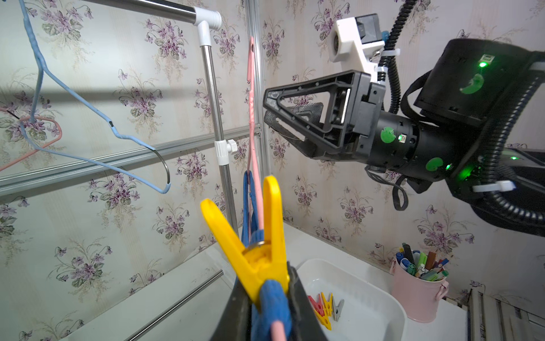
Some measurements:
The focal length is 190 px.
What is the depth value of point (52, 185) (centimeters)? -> 45.7 cm.
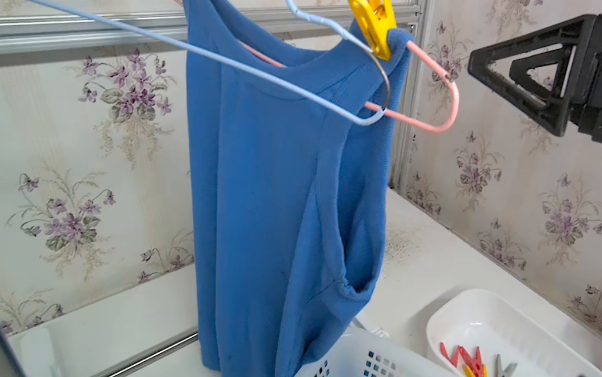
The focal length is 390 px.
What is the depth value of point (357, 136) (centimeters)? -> 27.4 cm.
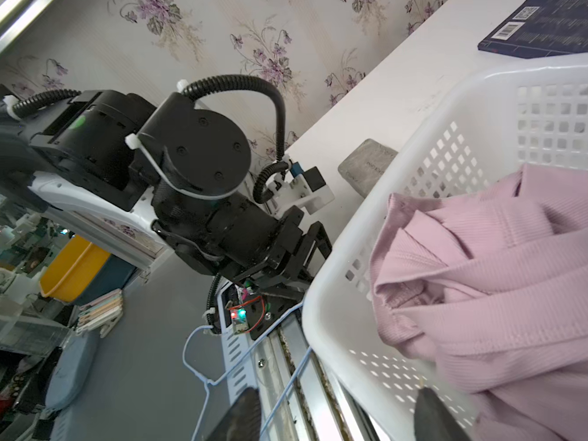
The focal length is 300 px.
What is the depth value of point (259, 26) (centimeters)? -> 59.7 cm.
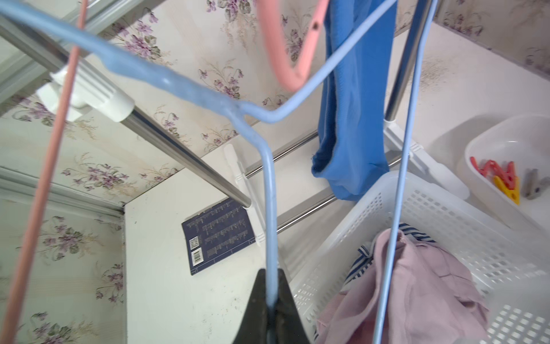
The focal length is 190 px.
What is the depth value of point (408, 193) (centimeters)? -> 33.6 cm.
